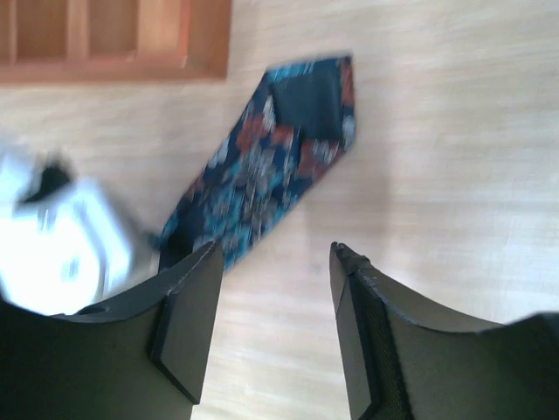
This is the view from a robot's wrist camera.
I want the one farther from the camera, pixel (x=480, y=397) or pixel (x=103, y=49). Reply in plain English.
Answer: Between pixel (x=103, y=49) and pixel (x=480, y=397), the one that lies farther from the camera is pixel (x=103, y=49).
I want the one farther from the camera, pixel (x=317, y=80) or pixel (x=17, y=147). Reply in plain English.
Answer: Between pixel (x=17, y=147) and pixel (x=317, y=80), the one that lies farther from the camera is pixel (x=17, y=147).
I want the one farther from the camera, pixel (x=137, y=401) or pixel (x=167, y=79). Reply in plain English.
Answer: Between pixel (x=167, y=79) and pixel (x=137, y=401), the one that lies farther from the camera is pixel (x=167, y=79).
If I'm looking through this camera, how far away is pixel (x=168, y=270)? Reply in plain English.
Answer: In camera coordinates, pixel (x=168, y=270) has a depth of 10.5cm.
I'm wondering how far pixel (x=103, y=49) is from pixel (x=480, y=397). Reply in plain English.
Answer: The segment joining pixel (x=480, y=397) and pixel (x=103, y=49) has a length of 29.9cm.
Straight-line distance, pixel (x=137, y=401) to pixel (x=168, y=270)? Reply in plain English.
Answer: Taking depth into account, pixel (x=137, y=401) and pixel (x=168, y=270) are 4.4cm apart.
